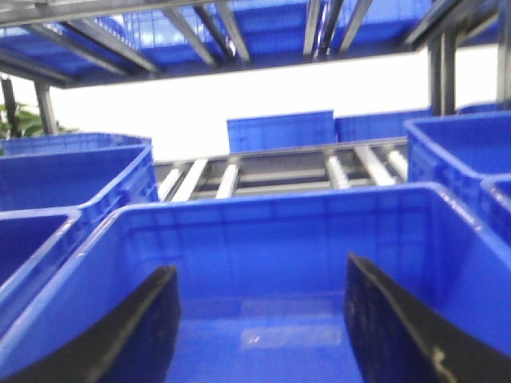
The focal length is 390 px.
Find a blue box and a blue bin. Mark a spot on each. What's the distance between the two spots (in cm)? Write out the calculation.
Blue box: pixel (290, 131), depth: about 154.5 cm
Blue bin: pixel (259, 261), depth: about 54.9 cm
Offset across the image: about 34.0 cm
Depth offset = 154.5 - 54.9 = 99.6 cm
Distance = sqrt(offset across the image^2 + depth offset^2) = sqrt(34.0^2 + 99.6^2) = 105.2 cm
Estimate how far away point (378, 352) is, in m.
0.09
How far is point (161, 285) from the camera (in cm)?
9.8
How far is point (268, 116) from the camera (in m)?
1.54
